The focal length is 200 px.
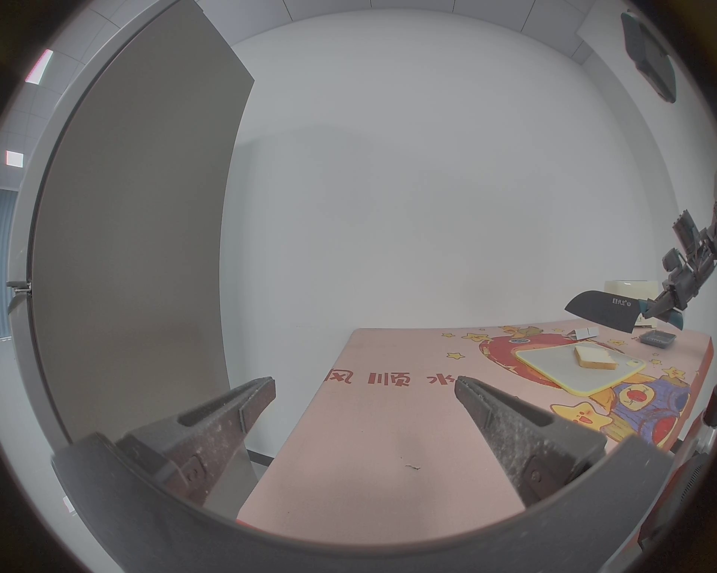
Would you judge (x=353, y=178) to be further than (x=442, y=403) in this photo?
Yes

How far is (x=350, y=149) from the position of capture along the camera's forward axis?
0.589 meters

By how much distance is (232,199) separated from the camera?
632 mm

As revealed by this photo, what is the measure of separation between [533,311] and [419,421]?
650 millimetres

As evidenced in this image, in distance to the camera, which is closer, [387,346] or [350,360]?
[350,360]

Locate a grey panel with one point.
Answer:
[134,247]

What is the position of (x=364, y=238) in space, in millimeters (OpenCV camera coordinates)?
(18, -143, 589)

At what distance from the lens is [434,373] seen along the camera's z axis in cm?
29.2

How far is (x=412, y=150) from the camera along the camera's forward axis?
1.871 feet

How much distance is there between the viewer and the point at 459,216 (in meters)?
0.562

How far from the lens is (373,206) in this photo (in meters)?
0.587

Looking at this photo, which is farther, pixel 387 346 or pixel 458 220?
pixel 458 220

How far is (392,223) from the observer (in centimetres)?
58.2

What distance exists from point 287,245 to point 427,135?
622mm

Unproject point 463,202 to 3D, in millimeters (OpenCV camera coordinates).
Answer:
(342, -269, 560)

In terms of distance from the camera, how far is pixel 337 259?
59.6 centimetres

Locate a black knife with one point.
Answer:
(606, 309)

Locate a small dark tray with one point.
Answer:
(657, 337)

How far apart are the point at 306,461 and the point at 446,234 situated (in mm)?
622

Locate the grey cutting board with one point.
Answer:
[552, 363]

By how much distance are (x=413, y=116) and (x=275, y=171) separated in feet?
1.800
